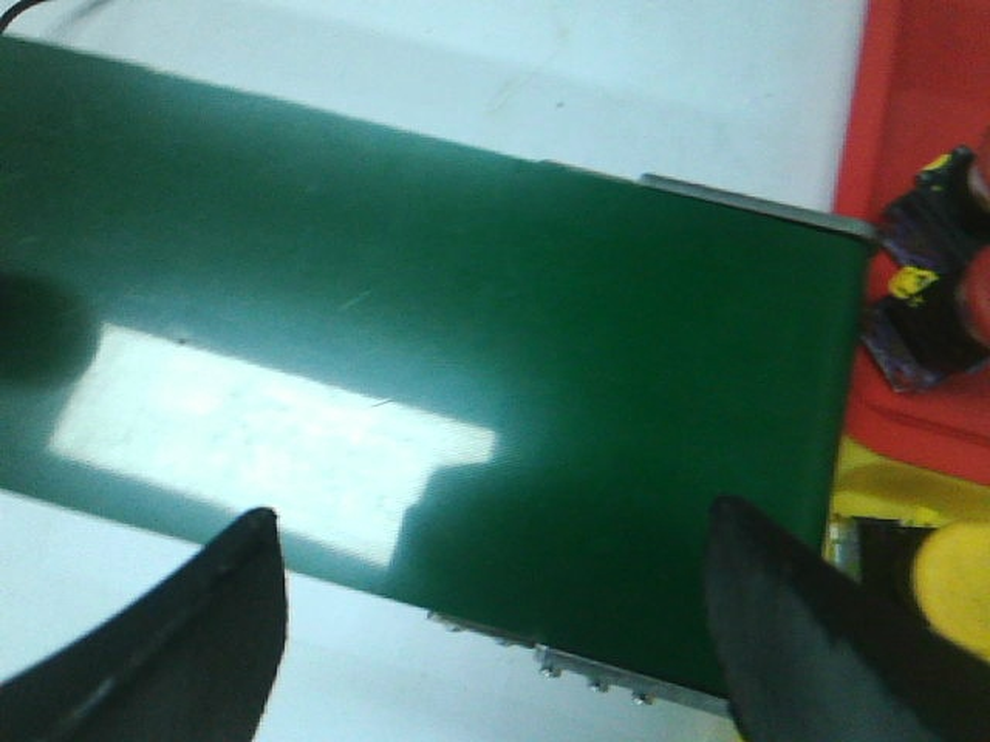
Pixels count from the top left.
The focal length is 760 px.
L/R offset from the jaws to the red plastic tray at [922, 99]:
18.0cm to the right
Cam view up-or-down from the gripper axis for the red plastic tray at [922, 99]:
up
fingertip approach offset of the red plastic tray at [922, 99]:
24.9cm
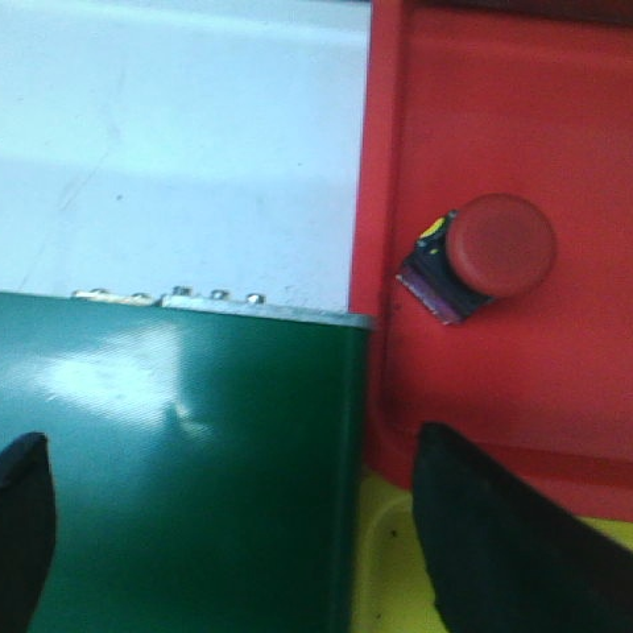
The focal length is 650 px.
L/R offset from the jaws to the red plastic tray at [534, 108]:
14.2cm to the right
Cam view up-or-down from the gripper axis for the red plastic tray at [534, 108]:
up
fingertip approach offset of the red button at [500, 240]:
12.6cm
